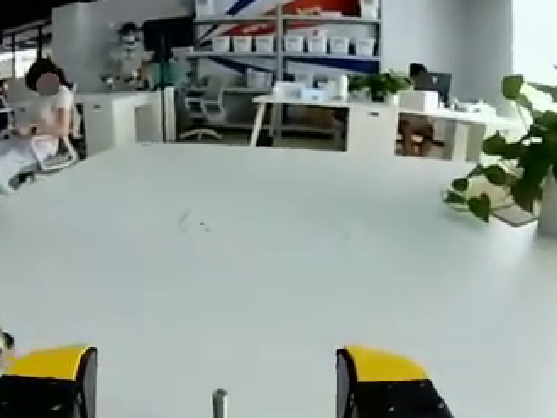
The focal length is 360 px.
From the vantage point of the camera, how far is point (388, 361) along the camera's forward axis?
0.312ft

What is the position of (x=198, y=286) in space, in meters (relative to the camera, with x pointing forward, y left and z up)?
(0.393, 0.088, -0.089)

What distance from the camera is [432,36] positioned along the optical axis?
499.8 centimetres

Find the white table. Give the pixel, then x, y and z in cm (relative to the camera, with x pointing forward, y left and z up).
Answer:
(312, 264), at (46.0, -4.5, -7.2)

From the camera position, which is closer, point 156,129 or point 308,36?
point 156,129

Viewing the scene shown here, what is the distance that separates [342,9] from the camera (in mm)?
5149

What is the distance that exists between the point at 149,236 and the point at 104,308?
185 mm

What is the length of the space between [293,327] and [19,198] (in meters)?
0.619

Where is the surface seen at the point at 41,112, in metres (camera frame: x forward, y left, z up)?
(2.097, 1.683, 0.701)

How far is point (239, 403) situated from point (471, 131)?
3.793m

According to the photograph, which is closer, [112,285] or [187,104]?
[112,285]

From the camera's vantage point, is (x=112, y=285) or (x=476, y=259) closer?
(x=112, y=285)

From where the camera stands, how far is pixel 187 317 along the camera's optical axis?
0.340 m

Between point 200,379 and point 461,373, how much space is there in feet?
0.776

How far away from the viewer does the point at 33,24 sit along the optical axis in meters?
4.442

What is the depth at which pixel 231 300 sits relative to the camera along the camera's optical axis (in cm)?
37.5

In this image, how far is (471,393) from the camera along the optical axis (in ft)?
0.830

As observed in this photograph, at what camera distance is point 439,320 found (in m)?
0.353
